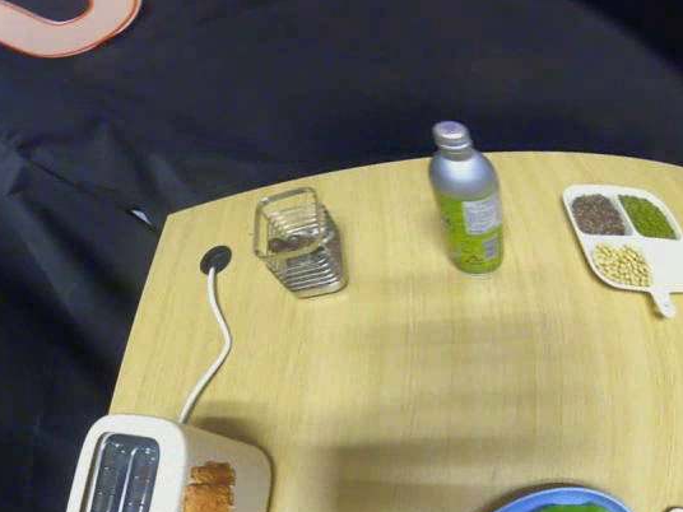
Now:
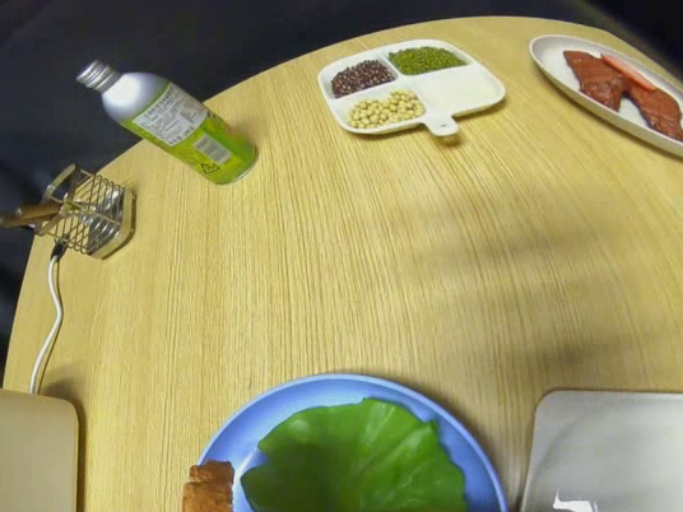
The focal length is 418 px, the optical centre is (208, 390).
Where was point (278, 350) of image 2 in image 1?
[522, 454]
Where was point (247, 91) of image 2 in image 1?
hidden
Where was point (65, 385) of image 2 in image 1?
[238, 425]
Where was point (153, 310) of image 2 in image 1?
[384, 377]
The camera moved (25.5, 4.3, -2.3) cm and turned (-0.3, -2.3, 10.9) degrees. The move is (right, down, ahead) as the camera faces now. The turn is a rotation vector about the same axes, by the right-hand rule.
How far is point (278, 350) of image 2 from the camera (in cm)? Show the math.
In image 1: (522, 454)
Lens distortion: too large to triangulate
Estimated depth ≈ 31.2 cm
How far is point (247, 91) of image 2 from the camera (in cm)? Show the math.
In image 1: hidden, so can't triangulate
Estimated depth ≈ 41.3 cm
